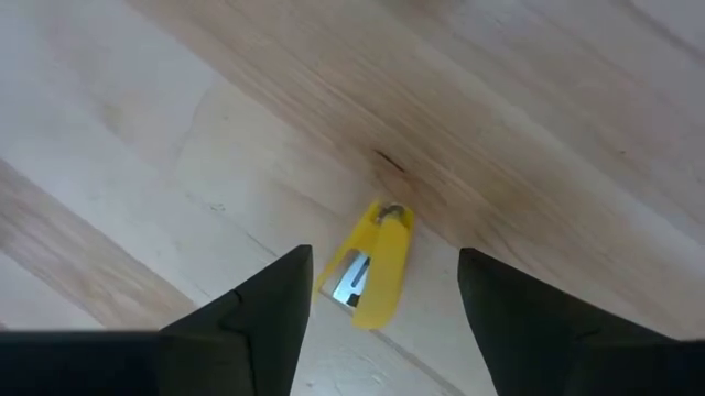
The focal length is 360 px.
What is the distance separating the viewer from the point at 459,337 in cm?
12.9

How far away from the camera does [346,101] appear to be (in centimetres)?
11.2

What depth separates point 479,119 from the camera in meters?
0.105

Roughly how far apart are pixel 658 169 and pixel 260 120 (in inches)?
4.67

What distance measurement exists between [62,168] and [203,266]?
0.070 m

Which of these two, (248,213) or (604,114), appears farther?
(248,213)

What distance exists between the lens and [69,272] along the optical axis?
0.163 metres

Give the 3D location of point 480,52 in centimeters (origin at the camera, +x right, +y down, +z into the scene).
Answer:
(3.5, -4.1, 9.9)

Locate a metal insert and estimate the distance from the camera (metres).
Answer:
(351,276), 0.118 metres

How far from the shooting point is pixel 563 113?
0.326ft

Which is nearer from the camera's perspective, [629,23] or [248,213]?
[629,23]

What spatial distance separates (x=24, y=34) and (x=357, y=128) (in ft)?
0.414

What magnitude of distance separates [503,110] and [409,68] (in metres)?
0.030

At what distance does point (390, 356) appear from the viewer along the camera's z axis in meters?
0.139

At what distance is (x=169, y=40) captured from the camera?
11.8 centimetres

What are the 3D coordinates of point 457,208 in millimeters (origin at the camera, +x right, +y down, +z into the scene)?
(33, 2, 115)

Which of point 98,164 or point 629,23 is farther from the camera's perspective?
point 98,164

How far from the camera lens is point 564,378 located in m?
0.061
